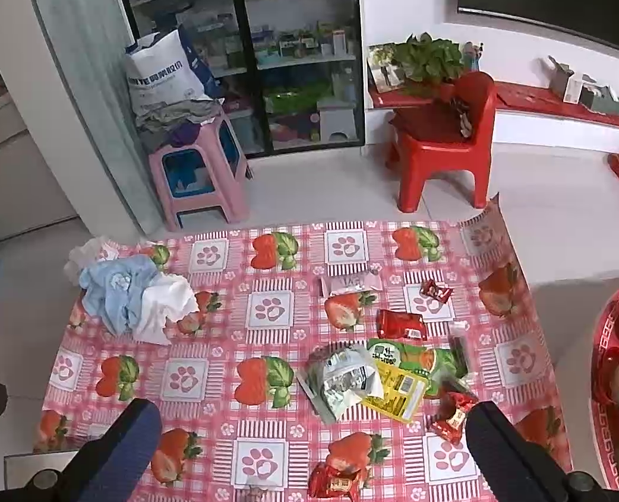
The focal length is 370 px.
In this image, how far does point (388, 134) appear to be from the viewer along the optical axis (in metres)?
1.728

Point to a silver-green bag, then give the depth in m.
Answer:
(344, 378), 0.453 m

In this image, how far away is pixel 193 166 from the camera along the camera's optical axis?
1.491 metres

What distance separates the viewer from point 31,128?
1171 millimetres

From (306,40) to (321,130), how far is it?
467 millimetres

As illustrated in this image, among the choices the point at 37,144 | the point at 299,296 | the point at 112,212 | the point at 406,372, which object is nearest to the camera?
the point at 406,372

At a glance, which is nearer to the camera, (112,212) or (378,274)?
(378,274)

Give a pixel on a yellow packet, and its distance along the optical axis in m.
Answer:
[400,387], 0.468 m

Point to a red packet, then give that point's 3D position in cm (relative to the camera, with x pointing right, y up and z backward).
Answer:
(338, 480), at (3.5, -27.4, -37.9)

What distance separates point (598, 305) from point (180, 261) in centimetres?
149.7

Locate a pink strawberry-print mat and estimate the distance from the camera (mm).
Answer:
(201, 413), 475 mm

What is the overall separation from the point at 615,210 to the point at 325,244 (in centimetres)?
180.8

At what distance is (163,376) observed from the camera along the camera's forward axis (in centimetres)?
52.0

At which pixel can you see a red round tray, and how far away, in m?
(610, 413), 0.624 m

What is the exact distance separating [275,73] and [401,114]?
0.589 m

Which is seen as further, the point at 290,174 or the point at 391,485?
the point at 290,174

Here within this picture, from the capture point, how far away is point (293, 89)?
1.598m

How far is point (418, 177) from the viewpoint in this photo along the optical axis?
1401mm

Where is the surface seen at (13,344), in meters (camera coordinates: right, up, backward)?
(-1.410, -0.390, -1.284)

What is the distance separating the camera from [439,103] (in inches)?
60.26

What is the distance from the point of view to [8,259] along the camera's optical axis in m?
1.698

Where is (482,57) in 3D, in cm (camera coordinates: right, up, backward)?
(91.6, 107.7, -162.8)
